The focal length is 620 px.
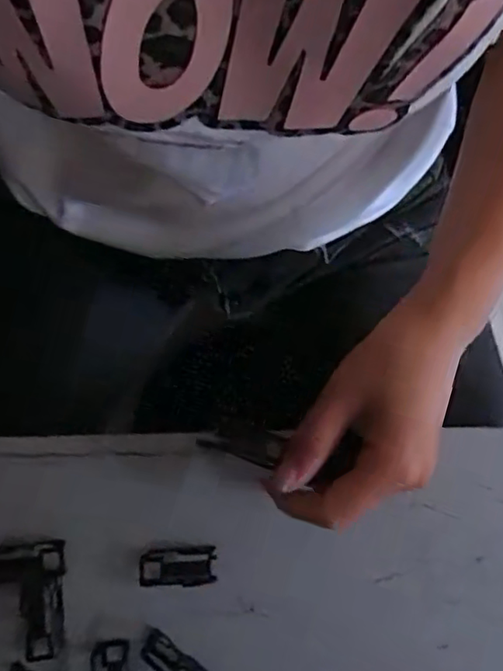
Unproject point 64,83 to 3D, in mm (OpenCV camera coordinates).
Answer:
(-65, -88, 224)

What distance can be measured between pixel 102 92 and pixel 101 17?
0.03 m

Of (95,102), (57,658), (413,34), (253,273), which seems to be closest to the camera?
(413,34)

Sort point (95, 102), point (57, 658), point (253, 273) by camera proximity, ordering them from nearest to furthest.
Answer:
point (95, 102) < point (57, 658) < point (253, 273)

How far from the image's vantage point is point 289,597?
335mm

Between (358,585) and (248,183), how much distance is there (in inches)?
8.88

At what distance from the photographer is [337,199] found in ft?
1.22

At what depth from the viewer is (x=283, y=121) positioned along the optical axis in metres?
0.24

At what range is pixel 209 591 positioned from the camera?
1.108ft

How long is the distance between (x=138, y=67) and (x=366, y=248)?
29.0 centimetres

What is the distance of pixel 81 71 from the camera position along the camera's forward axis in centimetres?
21.8

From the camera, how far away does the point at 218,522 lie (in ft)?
1.14

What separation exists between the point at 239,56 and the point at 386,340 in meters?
0.14

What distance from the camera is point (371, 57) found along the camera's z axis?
209 mm

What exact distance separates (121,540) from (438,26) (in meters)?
0.29

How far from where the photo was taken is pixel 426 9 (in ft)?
0.63

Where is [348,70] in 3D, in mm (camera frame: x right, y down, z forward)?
(34, -92, 215)

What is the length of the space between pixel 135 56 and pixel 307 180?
0.442 ft

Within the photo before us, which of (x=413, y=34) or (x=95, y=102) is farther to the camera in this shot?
(x=95, y=102)

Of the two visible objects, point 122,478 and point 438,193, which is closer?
point 122,478

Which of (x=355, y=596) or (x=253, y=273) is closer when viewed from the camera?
(x=355, y=596)

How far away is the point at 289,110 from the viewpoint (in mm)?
234

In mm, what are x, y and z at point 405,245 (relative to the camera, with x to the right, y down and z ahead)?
(121, -71, 475)
